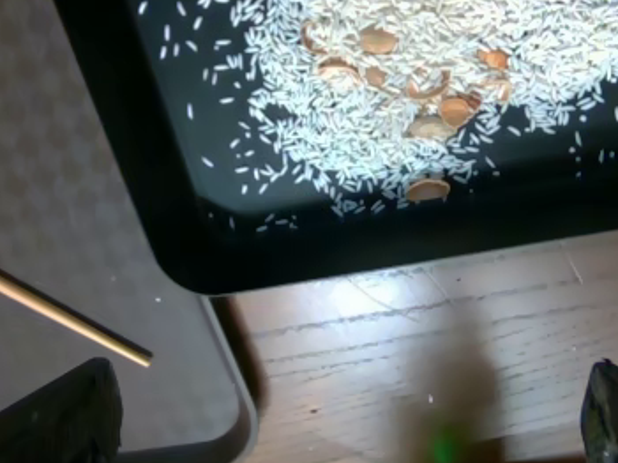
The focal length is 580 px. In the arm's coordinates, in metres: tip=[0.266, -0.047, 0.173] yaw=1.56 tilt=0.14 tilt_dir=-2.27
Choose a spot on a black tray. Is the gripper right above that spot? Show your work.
Black tray: at (558, 197)
Going straight down, the gripper lands at: (388, 145)
Offset right in the image ~ 0.078 m
Offset up in the image ~ -0.020 m
Image right, in the arm's axes = (cos(yaw), sin(yaw)) = (cos(1.56), sin(1.56)) = (0.011, 1.000)
Image up, in the arm's axes = (-sin(yaw), cos(yaw)) = (-1.000, 0.011)
Move = offset right * image right + offset up * image up = 0.078 * (0.011, 1.000) + (-0.020) * (-1.000, 0.011) = (0.021, 0.078) m
Goal = tip + move = (0.266, -0.047) + (0.021, 0.078) = (0.287, 0.031) m
Distance to move = sqrt(0.021**2 + 0.078**2) = 0.081 m
Lined up (within 0.02 m)? 0.081 >= 0.02, so no
